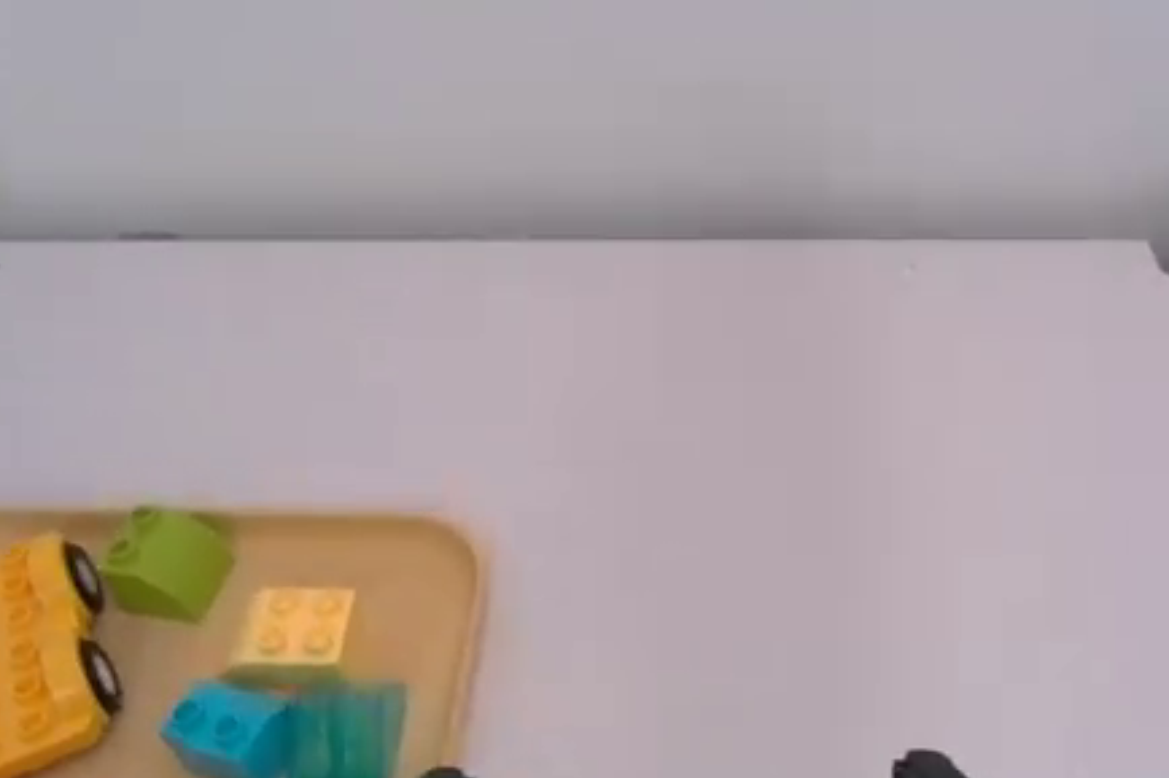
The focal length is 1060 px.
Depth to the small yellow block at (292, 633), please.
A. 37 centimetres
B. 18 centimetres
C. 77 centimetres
A
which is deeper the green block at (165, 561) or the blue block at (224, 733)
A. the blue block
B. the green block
B
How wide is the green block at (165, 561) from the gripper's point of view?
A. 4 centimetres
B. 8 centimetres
A
